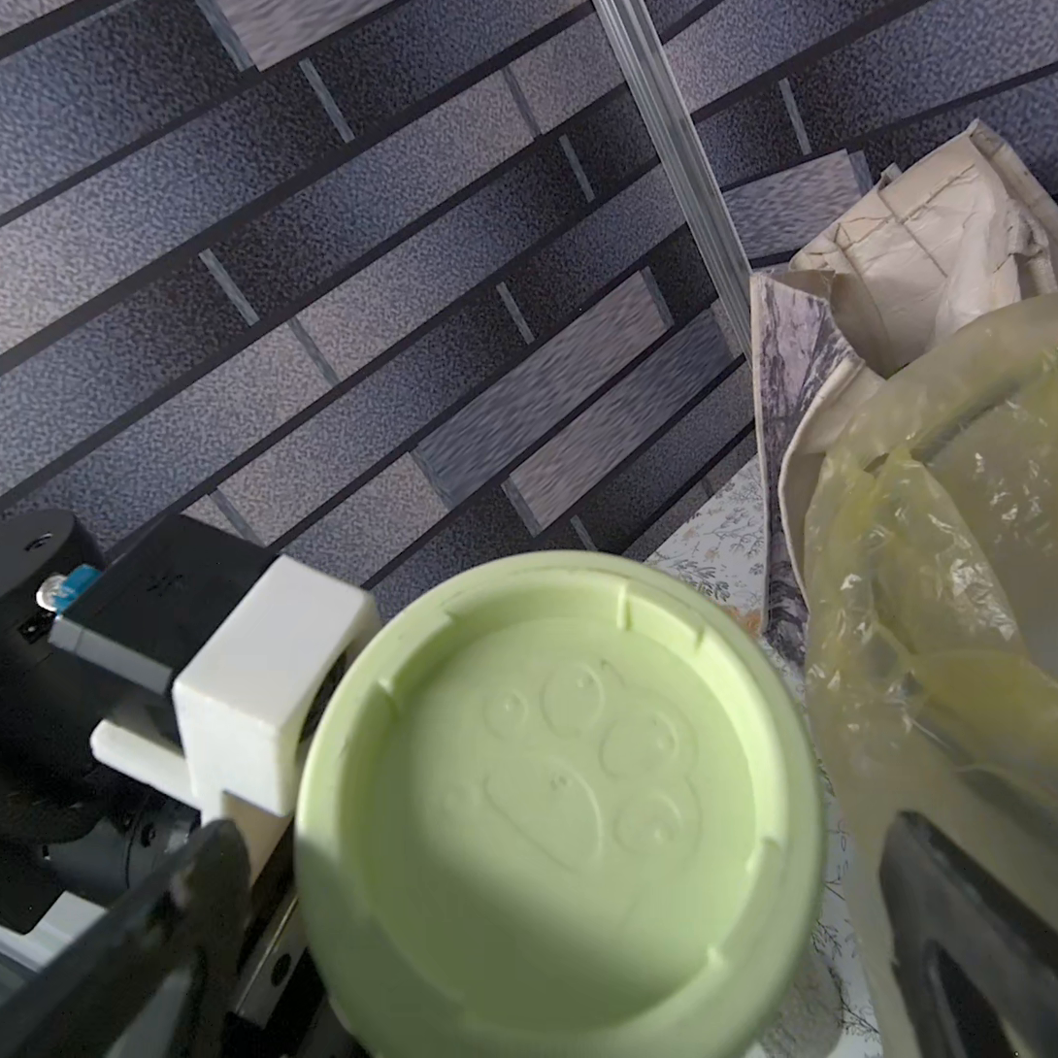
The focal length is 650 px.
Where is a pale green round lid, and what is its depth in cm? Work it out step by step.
Position in the image: (562, 817)
Edges: (299, 805), (820, 805)
Apparent size = 820 − 299 = 521 px
Physical size ≈ 7.2 cm
Distance from the camera = focal length × physical size / apparent size = 650 × 7.2 / 521 = 9.0 cm
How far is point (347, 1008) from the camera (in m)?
0.08
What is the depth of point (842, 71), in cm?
60.4
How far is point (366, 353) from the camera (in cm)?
67.4
